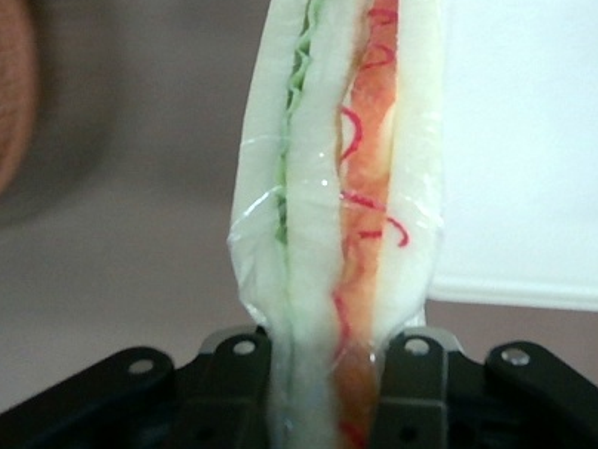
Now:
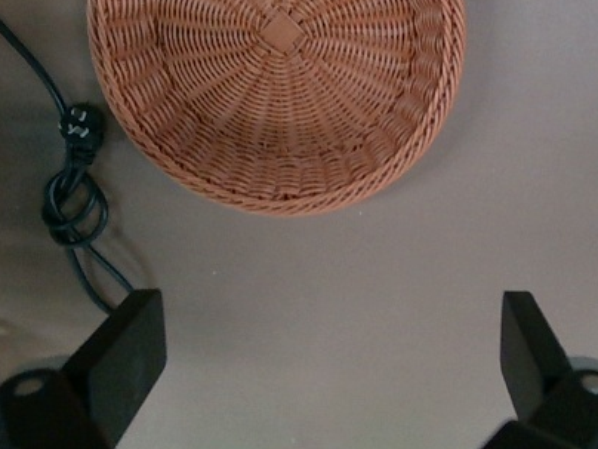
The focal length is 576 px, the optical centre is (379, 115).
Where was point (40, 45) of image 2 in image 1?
out of view
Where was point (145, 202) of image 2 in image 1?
out of view
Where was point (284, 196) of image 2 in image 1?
out of view
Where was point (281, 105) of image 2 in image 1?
out of view
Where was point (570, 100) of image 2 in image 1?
[221, 103]
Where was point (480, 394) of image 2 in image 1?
hidden
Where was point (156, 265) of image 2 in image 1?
out of view
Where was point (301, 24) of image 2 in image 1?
out of view
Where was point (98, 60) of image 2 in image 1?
out of view
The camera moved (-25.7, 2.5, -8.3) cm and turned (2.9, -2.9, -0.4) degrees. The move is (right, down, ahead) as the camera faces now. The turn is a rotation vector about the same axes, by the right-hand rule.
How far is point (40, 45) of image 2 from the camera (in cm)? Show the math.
Match in image 1: out of view, so can't triangulate
Depth by eye ≈ 50.6 cm
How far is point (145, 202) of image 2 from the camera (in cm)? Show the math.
Match in image 1: out of view, so can't triangulate
Depth by eye ≈ 54.3 cm
